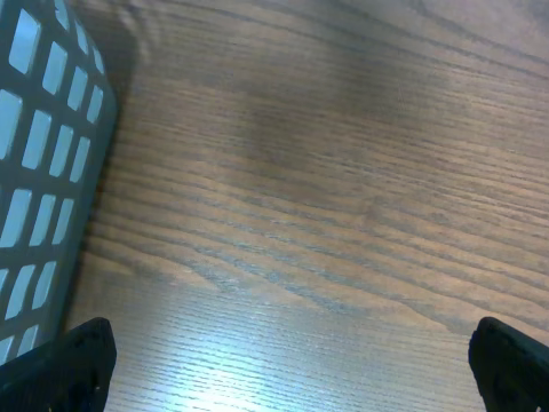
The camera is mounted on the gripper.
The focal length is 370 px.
- nearer to lens (the point at (256, 107) / the grey basket at (2, 172)): The grey basket at (2, 172)
- the point at (371, 391) depth from viewpoint: 24.8cm
- the point at (429, 40) camera depth: 27.2cm
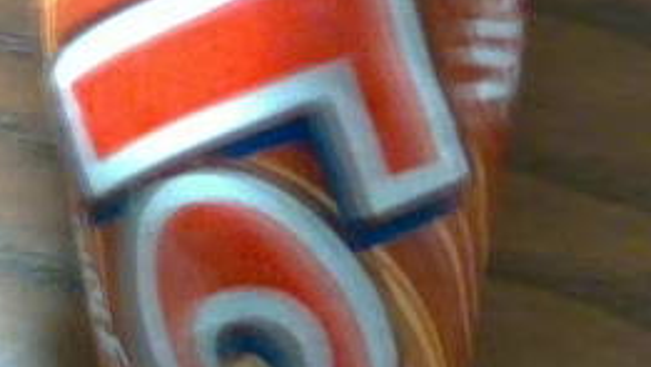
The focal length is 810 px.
- nearer to lens (the point at (61, 348) / the point at (303, 185)): The point at (303, 185)
- the point at (340, 300) depth from viewpoint: 6.8cm
- the red snack packet at (270, 263) camera depth: 6.7cm
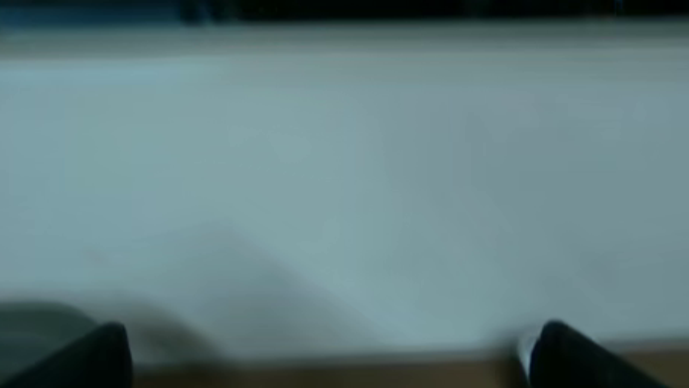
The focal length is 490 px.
- nearer to lens (the point at (517, 382) / the pale wall at (326, 188)): The pale wall at (326, 188)
- the point at (12, 122) depth from viewpoint: 41.0cm
- the point at (252, 305) camera depth: 53.3cm
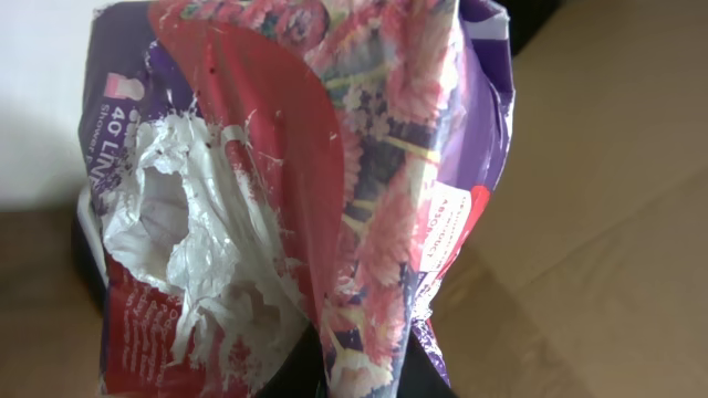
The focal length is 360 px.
- nearer to lens (the point at (135, 346) / the crumpled packet at (299, 199)): The crumpled packet at (299, 199)
- the point at (177, 19) depth from viewpoint: 8.4cm
- the point at (122, 259) camera depth: 9.0cm
